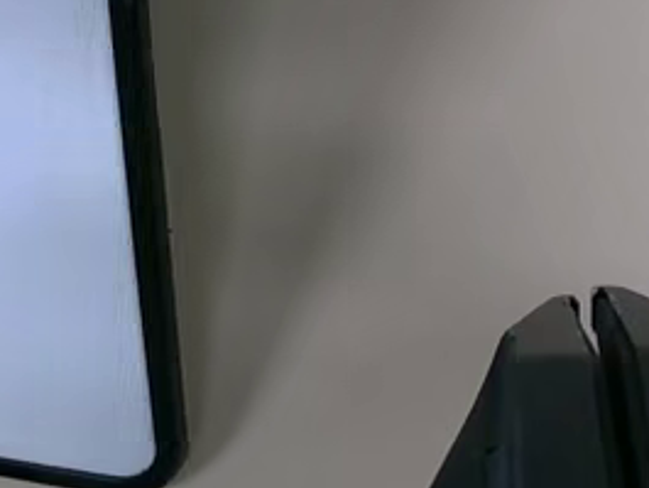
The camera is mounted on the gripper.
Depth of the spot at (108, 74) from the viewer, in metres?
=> 0.144 metres
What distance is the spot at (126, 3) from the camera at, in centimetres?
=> 13.7 centimetres
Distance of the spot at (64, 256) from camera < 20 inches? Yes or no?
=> yes
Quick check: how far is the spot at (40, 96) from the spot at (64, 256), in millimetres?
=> 27 millimetres
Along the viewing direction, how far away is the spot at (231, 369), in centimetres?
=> 18.4 centimetres
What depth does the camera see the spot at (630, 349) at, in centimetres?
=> 7.5 centimetres
